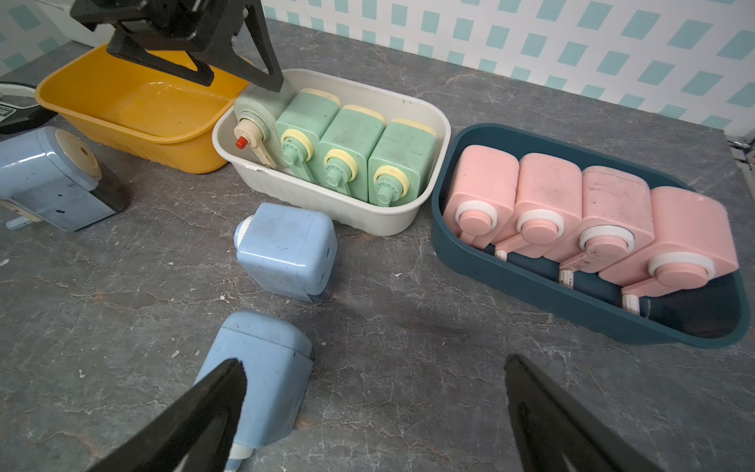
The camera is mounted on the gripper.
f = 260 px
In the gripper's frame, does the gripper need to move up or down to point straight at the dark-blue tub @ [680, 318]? The gripper should go down.
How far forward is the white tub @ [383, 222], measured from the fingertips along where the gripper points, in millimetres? Estimated 168 millimetres.
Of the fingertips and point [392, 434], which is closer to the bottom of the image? Point [392, 434] is closer to the bottom edge than the fingertips.
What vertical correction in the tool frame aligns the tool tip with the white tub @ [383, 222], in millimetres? The gripper should go 20 millimetres down.
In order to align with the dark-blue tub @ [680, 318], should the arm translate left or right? Pretty sure it's right.
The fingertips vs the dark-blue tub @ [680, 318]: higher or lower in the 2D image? In the 2D image, the fingertips appear lower than the dark-blue tub @ [680, 318].
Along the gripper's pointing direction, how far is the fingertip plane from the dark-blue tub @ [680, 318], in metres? Still 0.12 metres.
